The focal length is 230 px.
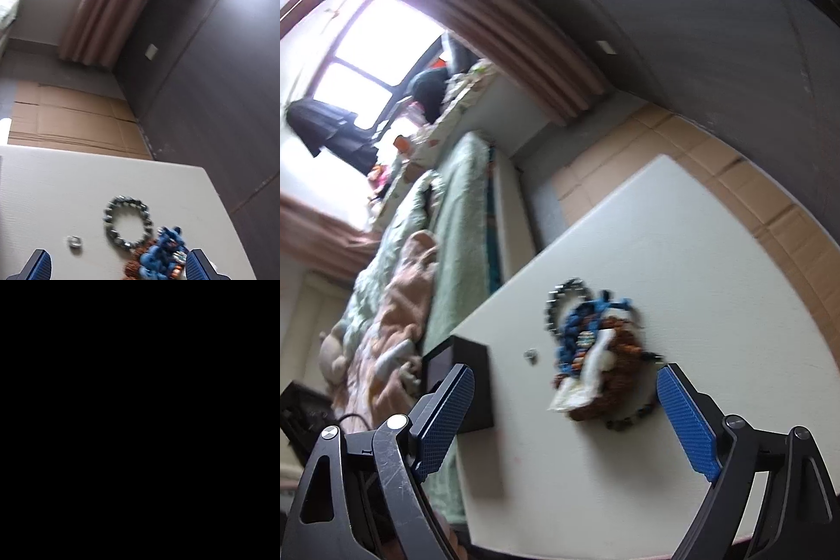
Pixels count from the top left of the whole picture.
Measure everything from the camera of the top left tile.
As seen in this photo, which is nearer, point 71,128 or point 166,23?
point 71,128

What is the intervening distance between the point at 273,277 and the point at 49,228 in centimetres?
66.5

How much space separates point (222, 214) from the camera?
1.112 feet

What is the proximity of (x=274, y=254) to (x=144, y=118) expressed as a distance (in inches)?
37.21

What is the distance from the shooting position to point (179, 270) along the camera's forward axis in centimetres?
18.9

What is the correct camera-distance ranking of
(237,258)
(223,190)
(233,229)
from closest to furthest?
(237,258) → (233,229) → (223,190)

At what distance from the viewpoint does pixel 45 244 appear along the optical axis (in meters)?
0.184

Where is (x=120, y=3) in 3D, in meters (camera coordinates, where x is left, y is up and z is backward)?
(0.101, 0.924, -1.353)

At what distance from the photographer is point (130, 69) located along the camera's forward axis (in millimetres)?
1538

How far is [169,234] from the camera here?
228 millimetres

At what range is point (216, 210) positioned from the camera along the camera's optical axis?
33.8cm

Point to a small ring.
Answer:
[75,242]

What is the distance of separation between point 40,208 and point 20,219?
0.97 inches

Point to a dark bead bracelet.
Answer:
(128, 223)

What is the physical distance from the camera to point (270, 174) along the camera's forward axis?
2.073 ft

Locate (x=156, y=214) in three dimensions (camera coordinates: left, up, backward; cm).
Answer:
(-2.1, -9.2, -27.8)

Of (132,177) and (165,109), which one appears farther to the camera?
(165,109)

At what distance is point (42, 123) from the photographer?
0.993 m

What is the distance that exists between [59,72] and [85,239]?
1.421m
